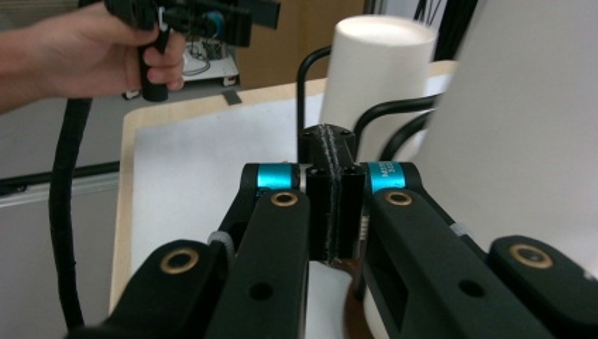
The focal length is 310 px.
What's the depth of the spot at pixel (154, 211) in this frame?
[A] 0.028 metres
[B] 0.124 metres
[C] 0.059 metres
[D] 0.263 metres
Answer:
D
Please tell me the depth of the spot at pixel (388, 61) as seen from the camera.
[A] 0.154 metres
[B] 0.289 metres
[C] 0.539 metres
Answer:
A
Find the depth of the spot at pixel (41, 117).
[A] 2.426 metres
[B] 1.474 metres
Answer:
B
